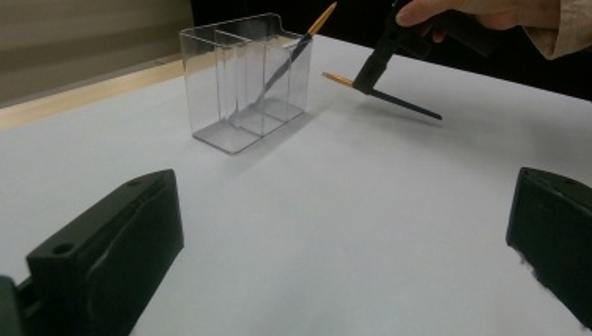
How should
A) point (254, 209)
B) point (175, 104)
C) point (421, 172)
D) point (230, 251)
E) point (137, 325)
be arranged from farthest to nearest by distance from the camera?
point (175, 104)
point (421, 172)
point (254, 209)
point (230, 251)
point (137, 325)

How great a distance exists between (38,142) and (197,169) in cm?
14.9

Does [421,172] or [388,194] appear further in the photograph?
[421,172]

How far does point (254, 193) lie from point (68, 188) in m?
0.140

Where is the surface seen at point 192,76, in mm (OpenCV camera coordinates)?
(-89, -79, 296)

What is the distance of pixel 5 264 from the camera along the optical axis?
0.207 meters

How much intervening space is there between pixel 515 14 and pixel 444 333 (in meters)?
0.282

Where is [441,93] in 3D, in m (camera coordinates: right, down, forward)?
(0.212, -0.107, 0.483)

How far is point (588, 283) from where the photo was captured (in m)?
0.066

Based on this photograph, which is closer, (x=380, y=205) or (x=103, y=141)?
(x=380, y=205)

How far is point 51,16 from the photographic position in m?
1.260

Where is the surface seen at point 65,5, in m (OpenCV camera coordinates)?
(-0.862, -0.608, 1.282)

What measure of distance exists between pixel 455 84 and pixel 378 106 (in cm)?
18.0

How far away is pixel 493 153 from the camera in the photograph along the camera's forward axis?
0.355 m

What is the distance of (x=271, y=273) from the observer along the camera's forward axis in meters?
0.214

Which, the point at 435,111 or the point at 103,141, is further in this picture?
the point at 435,111

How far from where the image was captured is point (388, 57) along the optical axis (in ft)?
1.159

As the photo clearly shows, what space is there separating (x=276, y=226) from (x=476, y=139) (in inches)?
10.46

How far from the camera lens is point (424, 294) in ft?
0.685

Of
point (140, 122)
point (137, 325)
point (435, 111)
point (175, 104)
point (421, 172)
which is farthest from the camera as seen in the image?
point (435, 111)

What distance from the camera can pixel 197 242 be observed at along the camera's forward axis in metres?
0.230

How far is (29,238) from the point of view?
0.223 metres

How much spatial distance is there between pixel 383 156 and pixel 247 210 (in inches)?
5.86
